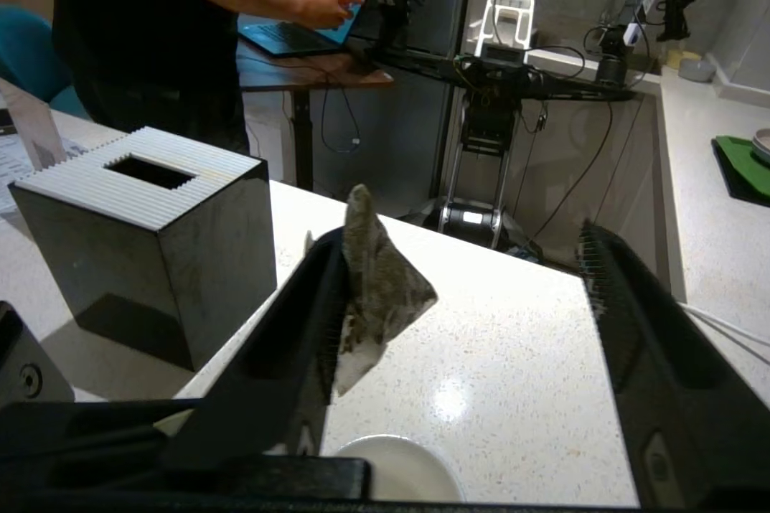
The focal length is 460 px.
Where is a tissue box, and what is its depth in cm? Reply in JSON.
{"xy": [146, 241], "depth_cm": 32.9}
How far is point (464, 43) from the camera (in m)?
1.507
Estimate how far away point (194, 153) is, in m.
0.415
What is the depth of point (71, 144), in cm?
68.7
